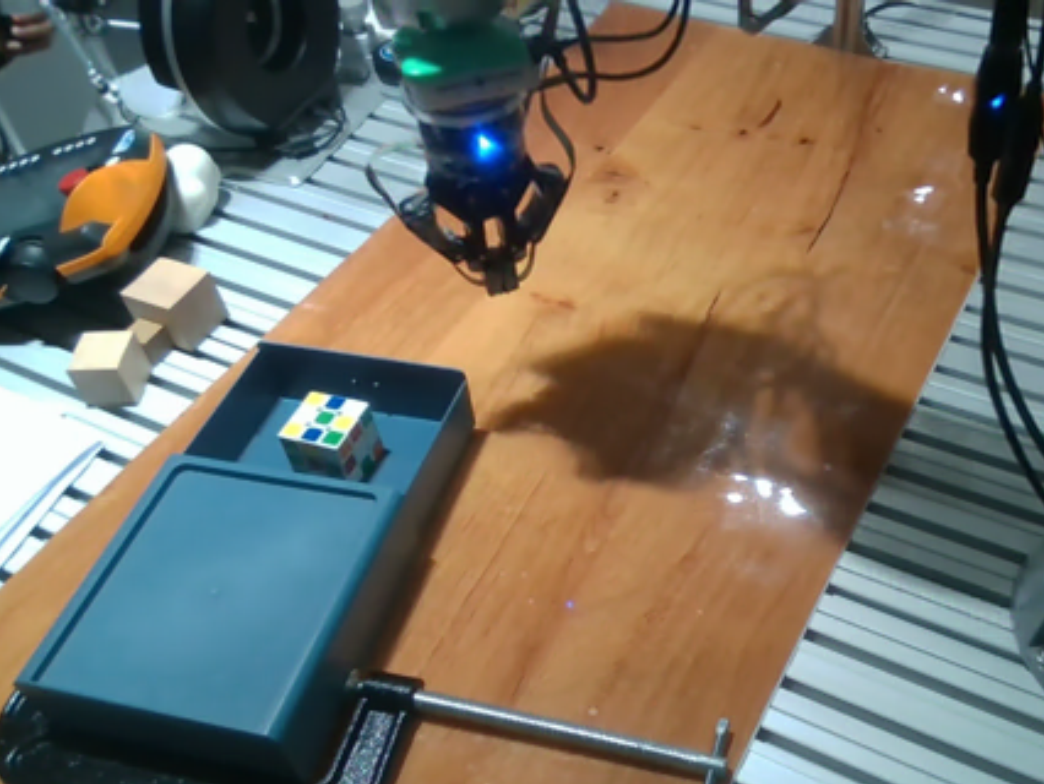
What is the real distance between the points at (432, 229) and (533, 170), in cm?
9.0
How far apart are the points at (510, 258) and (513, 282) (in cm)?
2.5
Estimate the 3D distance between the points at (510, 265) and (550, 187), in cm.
7.7
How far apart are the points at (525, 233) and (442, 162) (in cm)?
10.8
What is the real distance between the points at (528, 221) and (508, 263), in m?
0.04
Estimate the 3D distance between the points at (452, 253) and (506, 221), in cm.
5.0
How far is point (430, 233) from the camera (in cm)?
86.7
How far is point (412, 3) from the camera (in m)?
0.70
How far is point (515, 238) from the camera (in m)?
0.90
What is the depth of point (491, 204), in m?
0.87
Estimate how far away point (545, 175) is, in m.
0.88
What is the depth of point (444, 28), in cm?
72.0
